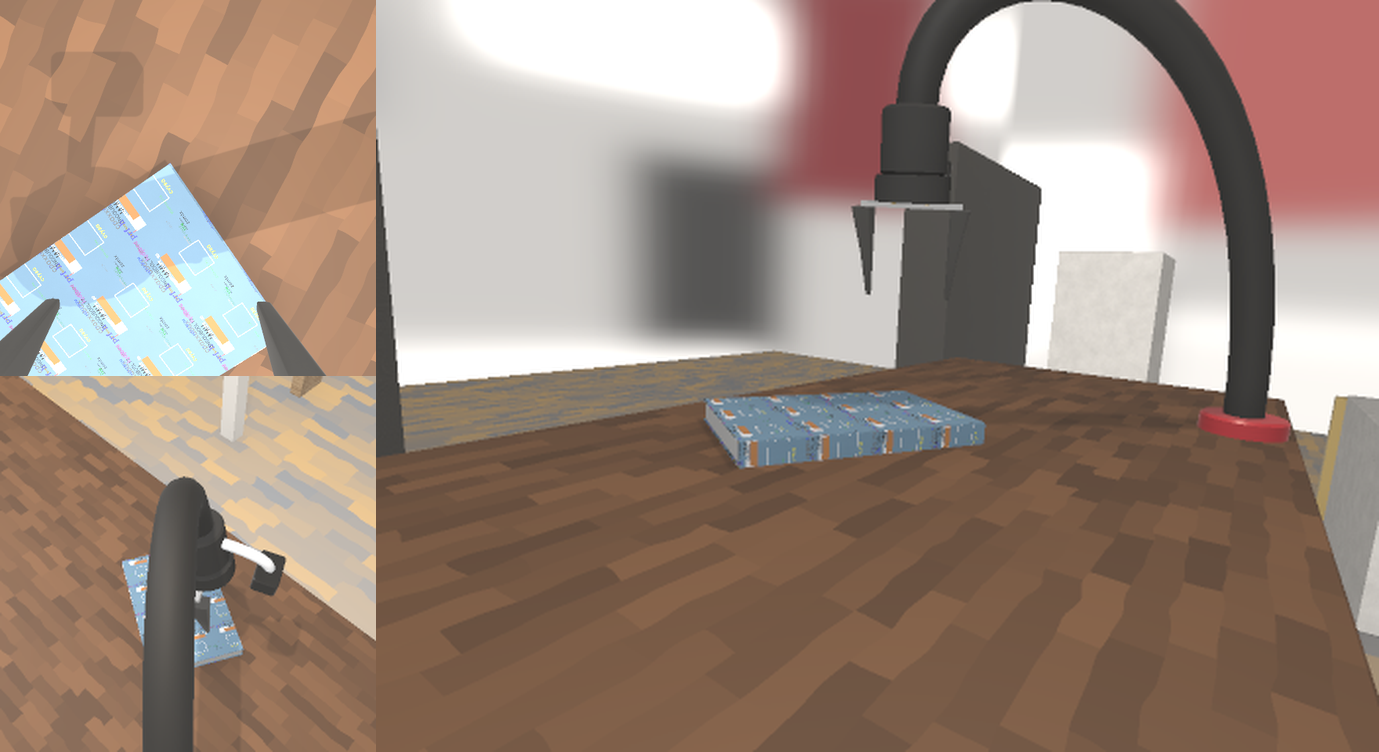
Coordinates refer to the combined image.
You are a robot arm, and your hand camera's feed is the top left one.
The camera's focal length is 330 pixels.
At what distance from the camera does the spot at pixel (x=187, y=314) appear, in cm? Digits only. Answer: 25.5
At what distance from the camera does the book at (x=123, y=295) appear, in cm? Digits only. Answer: 25.3
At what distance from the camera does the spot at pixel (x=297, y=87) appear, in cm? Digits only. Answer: 25.5
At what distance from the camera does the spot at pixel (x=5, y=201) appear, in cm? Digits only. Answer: 26.5
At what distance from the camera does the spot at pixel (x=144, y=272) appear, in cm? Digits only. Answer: 25.1
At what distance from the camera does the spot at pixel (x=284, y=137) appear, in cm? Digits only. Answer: 26.0
